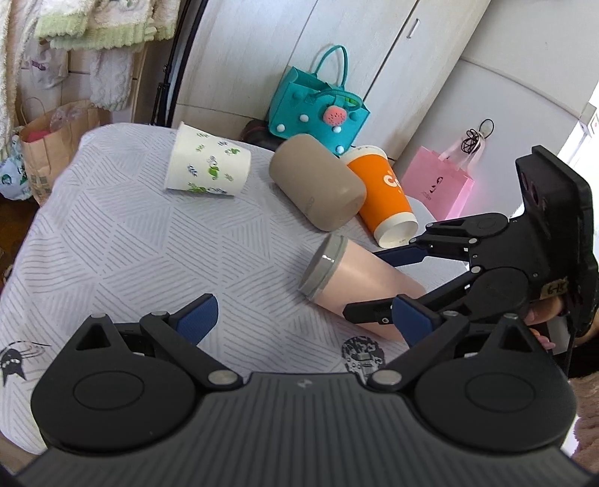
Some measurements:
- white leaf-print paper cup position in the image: x=206, y=168
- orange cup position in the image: x=385, y=198
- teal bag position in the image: x=318, y=109
